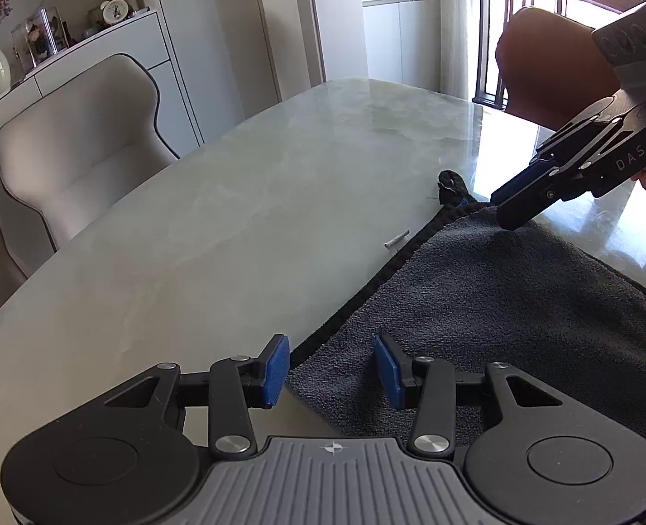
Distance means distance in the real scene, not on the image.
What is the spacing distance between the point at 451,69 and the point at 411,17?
526 millimetres

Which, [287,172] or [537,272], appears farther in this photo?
[287,172]

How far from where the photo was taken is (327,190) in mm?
264

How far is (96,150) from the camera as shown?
684mm

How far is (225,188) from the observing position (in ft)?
0.95

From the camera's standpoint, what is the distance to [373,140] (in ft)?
1.02

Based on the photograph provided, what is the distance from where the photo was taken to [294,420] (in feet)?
0.49

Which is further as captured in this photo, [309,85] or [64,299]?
[309,85]

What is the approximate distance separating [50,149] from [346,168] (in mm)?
760

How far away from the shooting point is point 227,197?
27.8 centimetres

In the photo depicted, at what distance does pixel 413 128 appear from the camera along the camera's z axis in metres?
0.32

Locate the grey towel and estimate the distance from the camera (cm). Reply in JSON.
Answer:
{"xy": [511, 322], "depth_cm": 15.2}

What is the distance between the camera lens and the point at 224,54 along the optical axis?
100.2 centimetres

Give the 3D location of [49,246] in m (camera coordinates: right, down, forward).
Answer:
(-0.694, -0.040, 0.657)

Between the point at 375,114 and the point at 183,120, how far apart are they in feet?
3.00

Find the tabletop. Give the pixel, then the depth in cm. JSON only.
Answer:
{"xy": [239, 231], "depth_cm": 24.5}

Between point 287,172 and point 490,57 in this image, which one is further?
point 490,57

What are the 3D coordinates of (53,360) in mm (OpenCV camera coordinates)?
(-200, 71, 185)

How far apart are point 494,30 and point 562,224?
2.19 m
